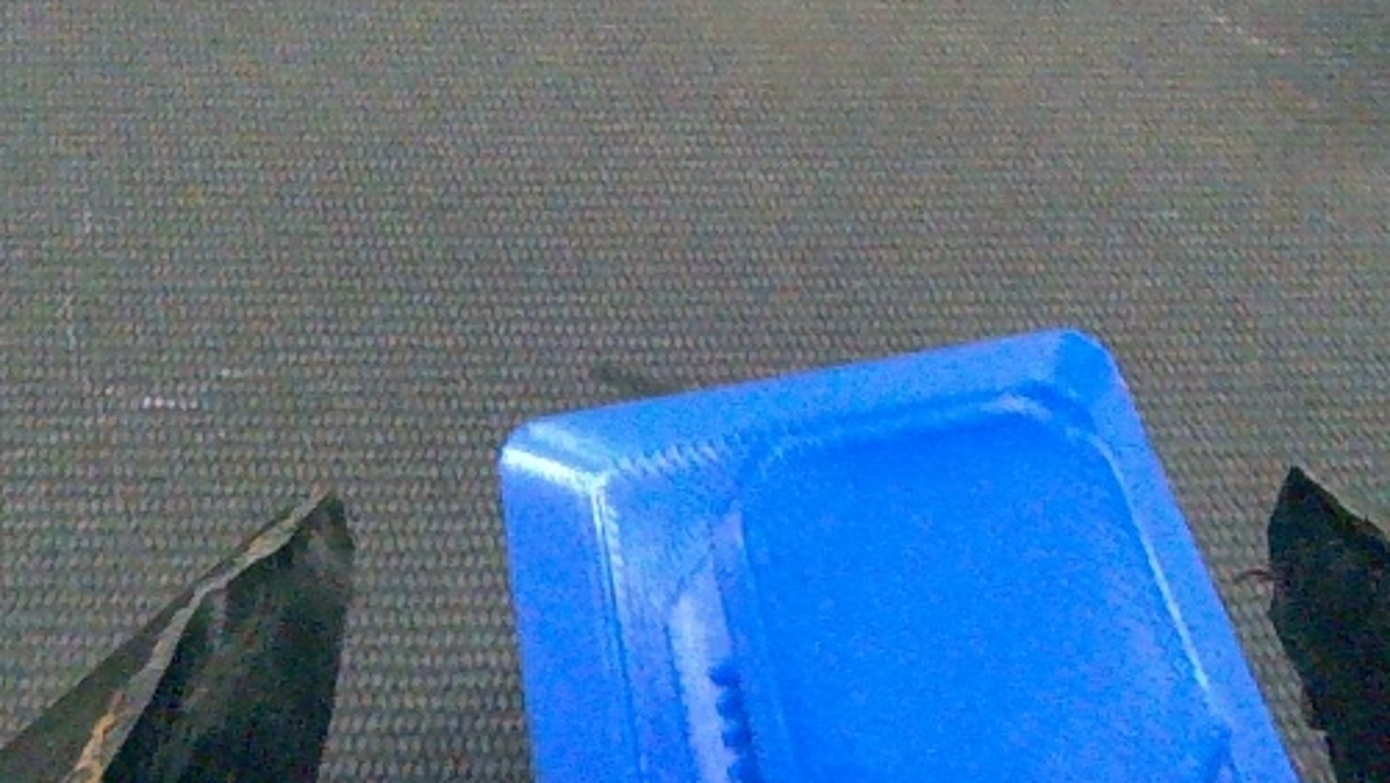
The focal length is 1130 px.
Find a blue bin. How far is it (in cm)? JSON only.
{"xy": [880, 648], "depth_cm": 6.7}
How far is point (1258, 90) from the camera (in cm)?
19.4
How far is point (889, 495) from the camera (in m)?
0.073
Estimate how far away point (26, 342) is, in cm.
16.1
